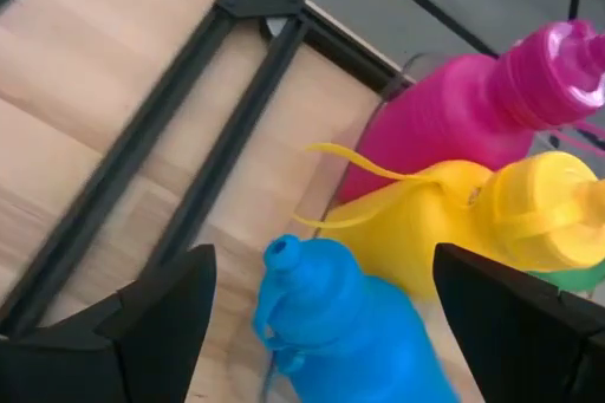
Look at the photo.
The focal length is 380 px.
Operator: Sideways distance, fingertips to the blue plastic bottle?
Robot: 1.1 centimeters right
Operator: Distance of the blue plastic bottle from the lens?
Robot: 15.8 centimeters
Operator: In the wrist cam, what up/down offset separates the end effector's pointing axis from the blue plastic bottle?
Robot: 5.2 centimeters down
